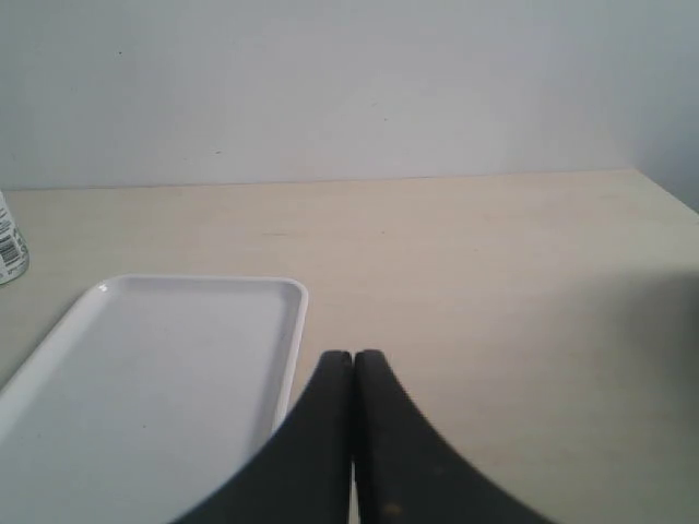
**Say how far pixel x=84, y=448 is from pixel x=327, y=504. Use inches.**
13.0 inches

**Pixel x=161, y=166 is how far from the camera? Use inches.**
26.4 inches

**How far is pixel x=449, y=432 from me, looking through this camera? Use inches.**
13.6 inches

**What depth does the camera see pixel x=39, y=119 at? Use inches.**
24.9 inches

**How far is pixel x=84, y=448 from me, looking through this camera? Use inches.**
13.2 inches

